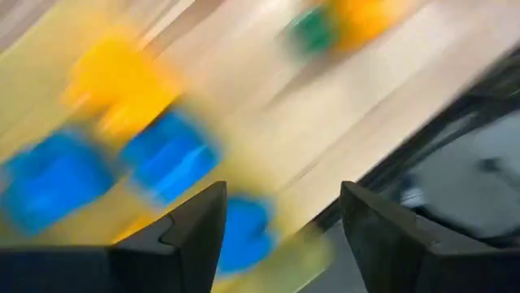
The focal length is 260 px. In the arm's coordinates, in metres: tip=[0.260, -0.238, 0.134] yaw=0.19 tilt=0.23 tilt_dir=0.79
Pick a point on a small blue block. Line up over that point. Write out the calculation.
Small blue block: at (58, 172)
Where the gripper would land: (243, 136)
Error right in the picture ≈ -0.146 m
Error up in the picture ≈ -0.018 m
Picture right, in the arm's axes = (cos(yaw), sin(yaw)) = (cos(0.19), sin(0.19)) = (0.982, 0.189)
Picture up, in the arm's axes = (-sin(yaw), cos(yaw)) = (-0.189, 0.982)
Move = error right · picture right + error up · picture up = -0.146 · (0.982, 0.189) + (-0.018) · (-0.189, 0.982) = (-0.140, -0.045) m
Goal = tip + move = (0.260, -0.238) + (-0.140, -0.045) = (0.120, -0.283) m
Length of the move = √((-0.140)² + (-0.045)²) = 0.147 m
Lined up before the move (within 0.02 m)? 0.147 ≥ 0.02, so no
